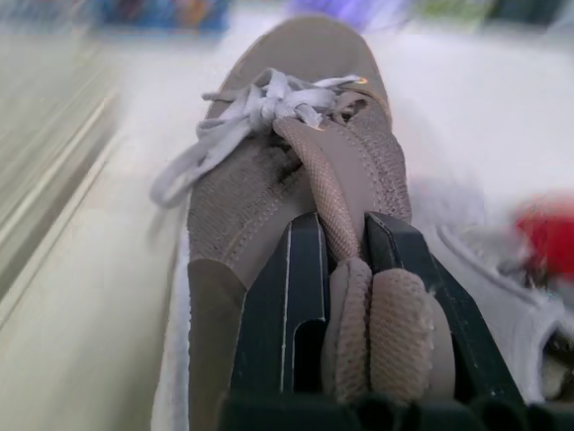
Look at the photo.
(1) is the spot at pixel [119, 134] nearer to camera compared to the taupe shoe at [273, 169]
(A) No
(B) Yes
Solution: A
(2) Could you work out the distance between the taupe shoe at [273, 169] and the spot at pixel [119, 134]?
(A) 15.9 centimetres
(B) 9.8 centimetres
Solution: A
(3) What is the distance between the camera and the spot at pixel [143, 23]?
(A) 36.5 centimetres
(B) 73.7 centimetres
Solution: A
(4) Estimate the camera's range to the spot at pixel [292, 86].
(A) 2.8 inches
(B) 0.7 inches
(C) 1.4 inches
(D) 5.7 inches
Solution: D
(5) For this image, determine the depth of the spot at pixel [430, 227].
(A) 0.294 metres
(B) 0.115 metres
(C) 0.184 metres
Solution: C
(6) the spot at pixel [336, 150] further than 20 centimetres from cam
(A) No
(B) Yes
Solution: A
